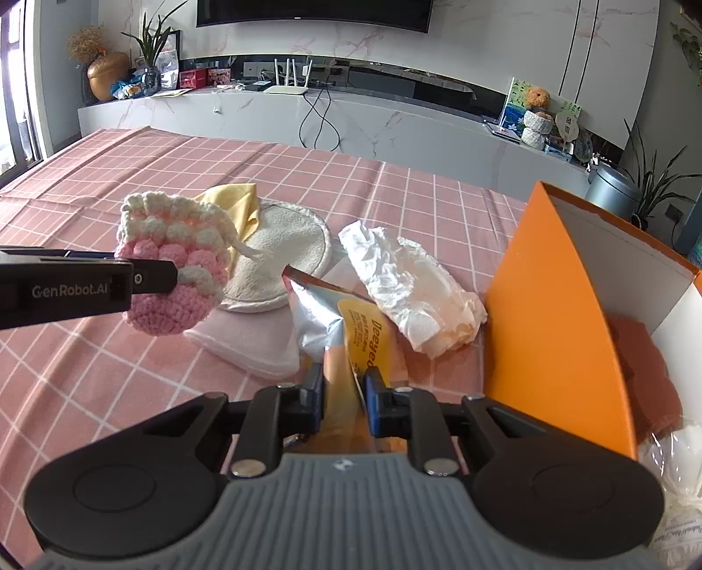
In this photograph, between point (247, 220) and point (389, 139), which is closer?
point (247, 220)

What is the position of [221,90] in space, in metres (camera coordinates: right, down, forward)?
(-0.643, -1.060, 1.372)

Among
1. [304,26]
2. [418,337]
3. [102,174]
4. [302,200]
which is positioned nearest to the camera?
[418,337]

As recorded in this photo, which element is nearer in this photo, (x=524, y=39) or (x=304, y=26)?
(x=524, y=39)

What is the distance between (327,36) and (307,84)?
0.29 metres

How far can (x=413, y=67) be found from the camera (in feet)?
4.20

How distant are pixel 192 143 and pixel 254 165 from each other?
17.7 cm

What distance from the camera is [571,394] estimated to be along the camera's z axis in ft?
0.34

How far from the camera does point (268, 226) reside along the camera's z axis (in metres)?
0.27

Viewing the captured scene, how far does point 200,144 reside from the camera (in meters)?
0.48

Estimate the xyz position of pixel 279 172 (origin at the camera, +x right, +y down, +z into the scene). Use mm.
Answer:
(-88, -163, 410)

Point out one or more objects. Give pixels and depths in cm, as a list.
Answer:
- pouch [173,313]: 16.6 cm
- flat pale pink sheet [250,342]: 21.5 cm
- yellow cloth [237,202]: 28.6 cm
- crumpled white wrapper [413,285]: 20.0 cm
- orange box [553,298]: 14.2 cm

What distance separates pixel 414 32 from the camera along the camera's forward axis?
1.15 m

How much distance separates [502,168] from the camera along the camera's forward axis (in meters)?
1.27

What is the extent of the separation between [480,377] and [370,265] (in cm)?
11.0

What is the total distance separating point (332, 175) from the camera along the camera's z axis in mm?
416

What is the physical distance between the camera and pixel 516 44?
1041mm

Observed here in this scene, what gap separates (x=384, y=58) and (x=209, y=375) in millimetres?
1643
